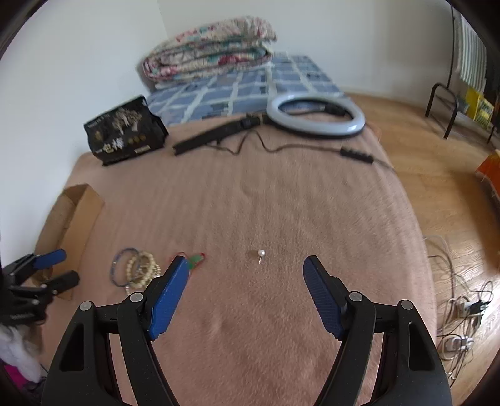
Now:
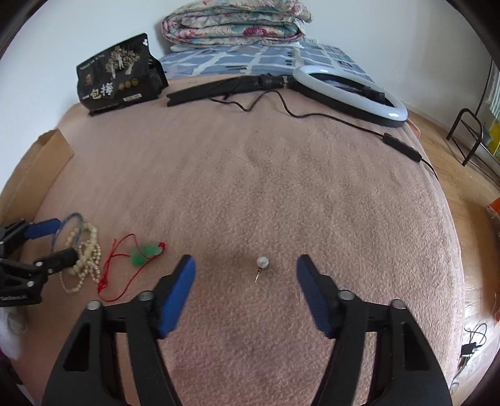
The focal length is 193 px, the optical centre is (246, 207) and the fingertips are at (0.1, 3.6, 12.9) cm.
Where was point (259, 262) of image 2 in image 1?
[259, 253]
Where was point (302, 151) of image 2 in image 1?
[278, 180]
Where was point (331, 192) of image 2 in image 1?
[298, 205]
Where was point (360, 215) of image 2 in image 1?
[318, 216]
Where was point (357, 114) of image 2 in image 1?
[318, 137]
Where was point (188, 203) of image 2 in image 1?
[212, 228]
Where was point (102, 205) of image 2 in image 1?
[150, 239]
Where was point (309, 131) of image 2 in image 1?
[282, 162]
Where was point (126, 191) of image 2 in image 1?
[166, 227]
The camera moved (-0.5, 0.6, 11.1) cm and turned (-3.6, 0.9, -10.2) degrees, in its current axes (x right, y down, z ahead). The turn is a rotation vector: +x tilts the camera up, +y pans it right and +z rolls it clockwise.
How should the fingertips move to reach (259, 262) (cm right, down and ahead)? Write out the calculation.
Match in image 1: (259, 253)
Lens distortion: small
Corrected for the turn = (259, 253) rotated by (3.6, -0.9, 10.2) degrees = (249, 242)
Shift in y = 242 − 262 = -20 px
Pixels from centre = 242 − 207 = 35 px
Depth = (focal length × move down − pixels from centre × move ahead) ÷ shift = (193 × 0.6 − 35 × 11.1) ÷ (-20) = (115.8 − 388.5) ÷ (-20) = -272.7 ÷ (-20) = 13.6 cm
Right of the camera ≈ 1.0 cm
Down from the camera ≈ 4.0 cm
From the fingertips = (right, down, depth) − fingertips = (1.0, 4.0, 13.6) − (0.1, 3.6, 12.9) = (0.9, 0.4, 0.7) cm
Between the fingers? maybe
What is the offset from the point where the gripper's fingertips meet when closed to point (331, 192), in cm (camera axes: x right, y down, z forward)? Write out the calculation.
Match in image 1: (298, 205)
Lens distortion: too large to triangulate
Depth ≈ 16.3 cm
Right of the camera ≈ 7.8 cm
Down from the camera ≈ -1.4 cm
From the fingertips = (right, down, depth) − fingertips = (7.8, -1.4, 16.3) − (0.1, 3.6, 12.9) = (7.7, -5.0, 3.4) cm
Between the fingers? no
